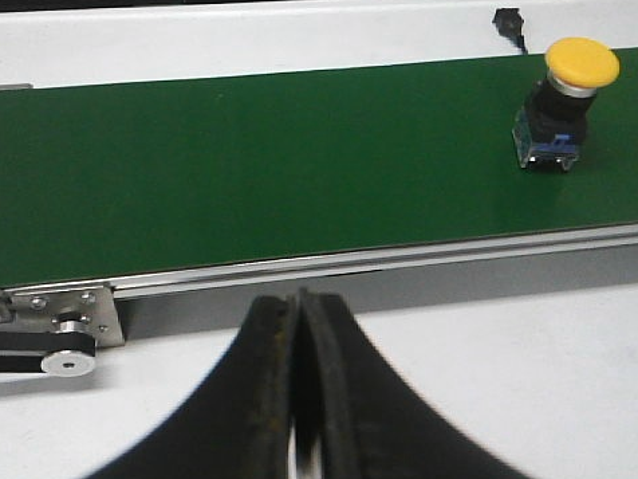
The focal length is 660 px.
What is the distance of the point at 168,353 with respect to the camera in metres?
0.39

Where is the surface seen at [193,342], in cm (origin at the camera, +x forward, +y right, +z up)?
(39.8, -7.5, -6.2)

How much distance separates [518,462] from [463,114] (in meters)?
0.21

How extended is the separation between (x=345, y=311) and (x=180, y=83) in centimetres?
34.7

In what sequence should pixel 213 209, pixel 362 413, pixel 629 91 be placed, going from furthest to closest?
pixel 629 91 → pixel 213 209 → pixel 362 413

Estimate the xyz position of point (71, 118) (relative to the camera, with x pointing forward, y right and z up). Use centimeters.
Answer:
(40.1, -15.4, 7.5)

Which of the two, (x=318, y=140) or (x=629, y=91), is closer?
(x=318, y=140)

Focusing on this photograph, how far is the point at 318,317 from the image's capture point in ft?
0.36

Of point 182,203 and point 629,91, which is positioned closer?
point 182,203

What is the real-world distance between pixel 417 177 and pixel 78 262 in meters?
0.20

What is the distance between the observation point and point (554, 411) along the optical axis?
0.39m

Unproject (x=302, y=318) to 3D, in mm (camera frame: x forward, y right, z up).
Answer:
(113, -3, -13)

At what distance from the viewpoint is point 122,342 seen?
15.35 inches

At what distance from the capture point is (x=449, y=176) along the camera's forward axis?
0.39 meters

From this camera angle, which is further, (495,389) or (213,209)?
(495,389)

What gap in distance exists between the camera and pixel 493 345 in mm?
410

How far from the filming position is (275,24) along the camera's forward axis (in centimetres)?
57.2

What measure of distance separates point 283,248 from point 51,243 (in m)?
0.12

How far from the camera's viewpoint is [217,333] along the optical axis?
1.323 feet

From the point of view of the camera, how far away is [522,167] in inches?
15.73

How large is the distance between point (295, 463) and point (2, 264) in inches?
10.80

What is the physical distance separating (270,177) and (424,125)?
10.7 centimetres

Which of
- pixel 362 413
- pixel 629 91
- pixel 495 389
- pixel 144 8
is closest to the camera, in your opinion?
pixel 362 413
